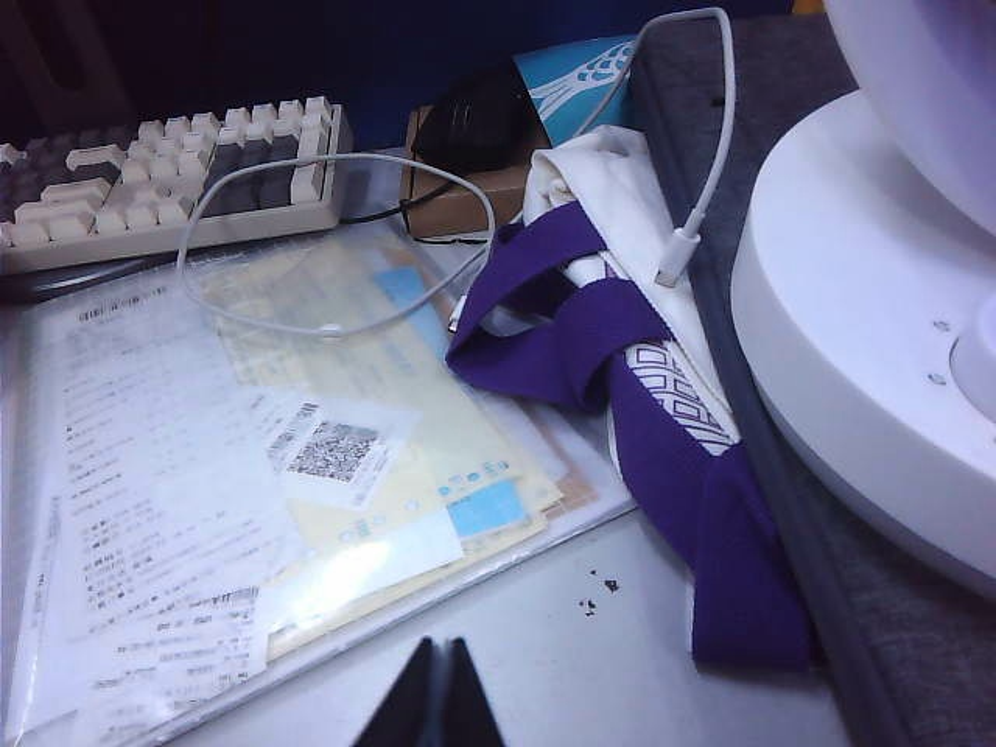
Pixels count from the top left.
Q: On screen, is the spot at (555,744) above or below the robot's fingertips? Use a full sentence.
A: In the picture, the spot at (555,744) is below the robot's fingertips.
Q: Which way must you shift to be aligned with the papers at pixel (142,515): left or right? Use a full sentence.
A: Relative to the gripper, the papers at pixel (142,515) is on the left.
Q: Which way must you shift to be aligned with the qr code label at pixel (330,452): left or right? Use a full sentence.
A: Relative to the gripper, the qr code label at pixel (330,452) is on the left.
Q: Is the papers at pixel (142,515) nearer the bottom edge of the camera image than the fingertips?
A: No.
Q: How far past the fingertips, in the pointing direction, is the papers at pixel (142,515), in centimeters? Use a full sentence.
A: Counting only the direction the gripper points, the papers at pixel (142,515) is ahead of the jaw tips by 14.0 centimeters.
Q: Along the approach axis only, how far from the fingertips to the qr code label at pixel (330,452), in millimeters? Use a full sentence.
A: The remaining forward travel before the fingers are even with the qr code label at pixel (330,452) is 167 millimeters.
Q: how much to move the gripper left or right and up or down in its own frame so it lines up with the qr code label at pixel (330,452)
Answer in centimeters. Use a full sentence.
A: In the gripper's own frame, pointing the fingers straight at the qr code label at pixel (330,452) calls for a shift of 6.7 centimeters to the left and 9.8 centimeters down.
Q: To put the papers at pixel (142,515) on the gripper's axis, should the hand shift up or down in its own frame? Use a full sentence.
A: To aim directly at the papers at pixel (142,515), the end effector must shift, in its own frame, down.
